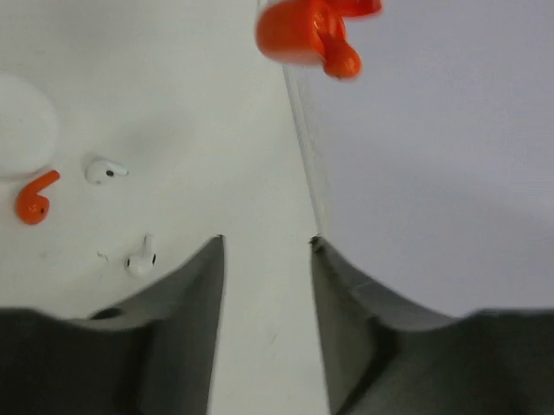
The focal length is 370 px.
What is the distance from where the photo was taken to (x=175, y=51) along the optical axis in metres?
0.303

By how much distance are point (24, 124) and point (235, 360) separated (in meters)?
0.287

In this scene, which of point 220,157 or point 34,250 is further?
point 220,157

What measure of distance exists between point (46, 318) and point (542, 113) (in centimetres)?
55.3

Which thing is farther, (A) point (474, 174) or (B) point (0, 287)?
(A) point (474, 174)

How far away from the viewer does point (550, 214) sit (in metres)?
0.498

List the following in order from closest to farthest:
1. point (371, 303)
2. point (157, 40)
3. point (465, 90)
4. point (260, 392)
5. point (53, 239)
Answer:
point (371, 303), point (53, 239), point (157, 40), point (260, 392), point (465, 90)

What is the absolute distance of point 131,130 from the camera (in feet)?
0.834

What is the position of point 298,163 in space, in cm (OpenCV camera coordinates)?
(3.3, -6.8, 56.6)

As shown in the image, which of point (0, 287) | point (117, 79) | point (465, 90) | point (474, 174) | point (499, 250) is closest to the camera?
point (0, 287)

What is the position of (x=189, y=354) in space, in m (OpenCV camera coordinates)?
(-0.019, 0.032, 0.079)

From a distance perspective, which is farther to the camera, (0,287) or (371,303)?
(0,287)

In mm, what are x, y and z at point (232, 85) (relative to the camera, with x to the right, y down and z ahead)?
(-47, -131, 391)

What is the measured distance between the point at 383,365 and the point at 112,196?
222 mm

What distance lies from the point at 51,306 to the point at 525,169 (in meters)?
0.544

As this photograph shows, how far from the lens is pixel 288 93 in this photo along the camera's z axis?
54.1 cm

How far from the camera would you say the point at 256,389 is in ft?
1.319

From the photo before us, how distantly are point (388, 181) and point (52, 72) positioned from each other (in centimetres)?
46.4

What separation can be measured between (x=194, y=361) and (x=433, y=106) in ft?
1.613

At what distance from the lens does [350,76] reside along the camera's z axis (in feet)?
0.472

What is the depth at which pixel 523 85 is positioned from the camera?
0.439m

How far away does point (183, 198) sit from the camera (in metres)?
0.304

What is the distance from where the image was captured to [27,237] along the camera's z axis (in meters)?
0.185
